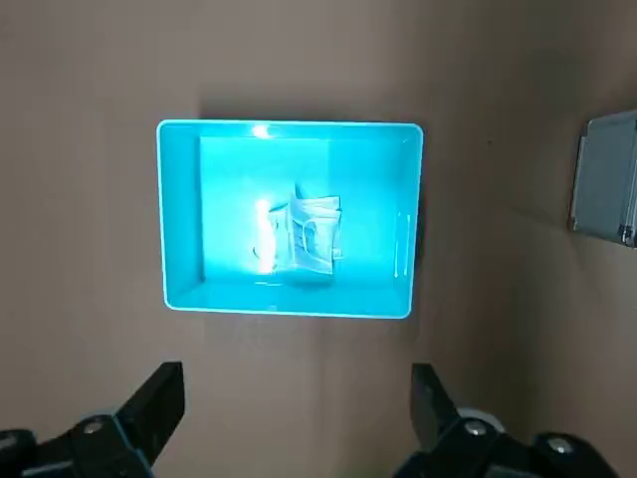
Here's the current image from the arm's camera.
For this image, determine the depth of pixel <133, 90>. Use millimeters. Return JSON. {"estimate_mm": 552}
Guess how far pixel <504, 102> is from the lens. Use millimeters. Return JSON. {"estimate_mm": 534}
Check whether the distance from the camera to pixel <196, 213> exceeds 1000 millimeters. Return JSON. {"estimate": false}
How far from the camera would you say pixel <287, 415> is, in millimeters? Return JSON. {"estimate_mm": 632}
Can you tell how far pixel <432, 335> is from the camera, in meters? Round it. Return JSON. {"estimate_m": 0.60}
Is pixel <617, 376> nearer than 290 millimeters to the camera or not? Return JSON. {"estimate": false}
